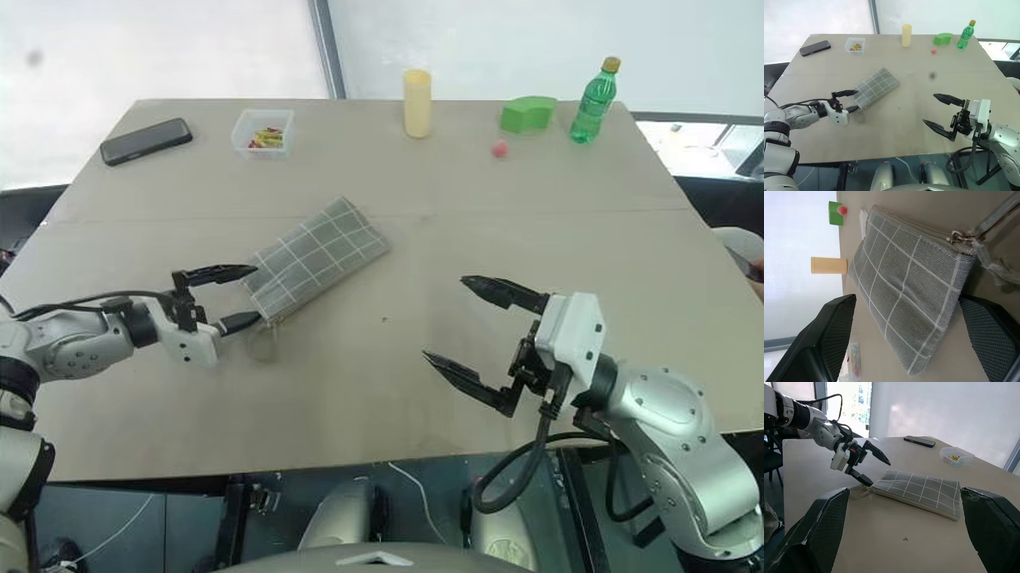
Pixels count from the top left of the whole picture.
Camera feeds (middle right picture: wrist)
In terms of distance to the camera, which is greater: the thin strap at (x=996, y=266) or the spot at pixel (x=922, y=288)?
spot at pixel (x=922, y=288)
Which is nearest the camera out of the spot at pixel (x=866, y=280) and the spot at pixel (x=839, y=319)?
spot at pixel (x=839, y=319)
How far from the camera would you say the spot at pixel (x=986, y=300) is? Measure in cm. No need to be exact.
8
